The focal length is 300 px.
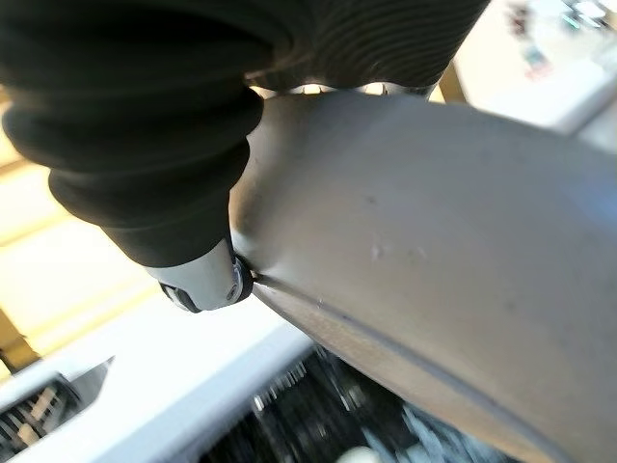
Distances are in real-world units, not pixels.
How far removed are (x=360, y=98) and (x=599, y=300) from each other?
71 mm

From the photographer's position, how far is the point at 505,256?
0.080m

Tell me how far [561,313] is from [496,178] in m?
0.036

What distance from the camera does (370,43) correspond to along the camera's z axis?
0.074 metres

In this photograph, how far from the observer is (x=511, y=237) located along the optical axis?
8.0 centimetres

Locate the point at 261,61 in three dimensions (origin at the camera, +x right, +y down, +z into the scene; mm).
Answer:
(-6, -37, 61)

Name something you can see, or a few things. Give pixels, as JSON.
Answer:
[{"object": "plate", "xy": [433, 222]}]

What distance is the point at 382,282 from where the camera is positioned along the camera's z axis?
0.103m

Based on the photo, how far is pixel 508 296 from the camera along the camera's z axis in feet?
0.258

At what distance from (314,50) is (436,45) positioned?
0.033 m

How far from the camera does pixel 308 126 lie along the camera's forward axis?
0.317 ft

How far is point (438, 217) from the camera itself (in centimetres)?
9.0

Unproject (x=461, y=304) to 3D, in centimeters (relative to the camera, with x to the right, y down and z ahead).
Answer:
(5.0, 1.7, 9.1)

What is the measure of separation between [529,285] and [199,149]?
82mm

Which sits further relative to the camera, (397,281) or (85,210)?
(397,281)

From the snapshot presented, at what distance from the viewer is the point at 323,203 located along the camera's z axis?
109mm
